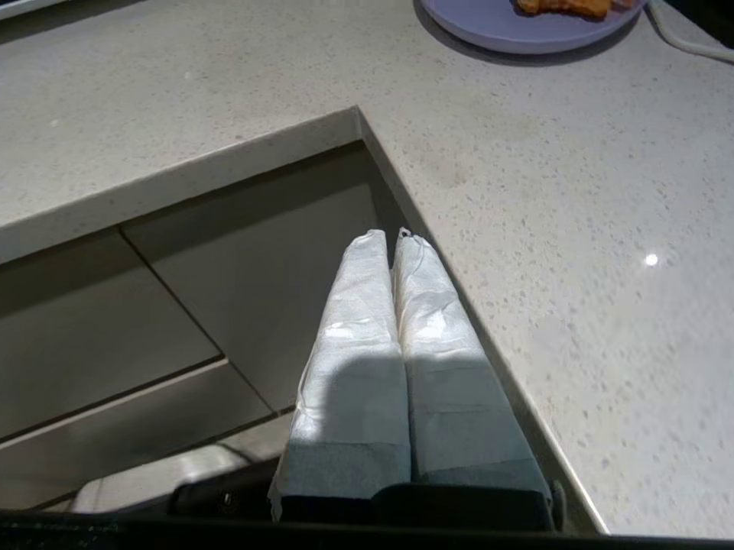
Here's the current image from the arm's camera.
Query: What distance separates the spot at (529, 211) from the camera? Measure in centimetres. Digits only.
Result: 32.2
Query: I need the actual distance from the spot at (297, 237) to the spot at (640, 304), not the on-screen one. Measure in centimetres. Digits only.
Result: 29.4
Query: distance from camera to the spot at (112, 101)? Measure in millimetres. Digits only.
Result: 411
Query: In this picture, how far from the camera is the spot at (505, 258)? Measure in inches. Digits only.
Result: 12.2
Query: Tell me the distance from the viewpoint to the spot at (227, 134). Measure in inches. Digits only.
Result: 14.7
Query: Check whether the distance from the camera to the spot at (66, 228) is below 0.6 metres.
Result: yes
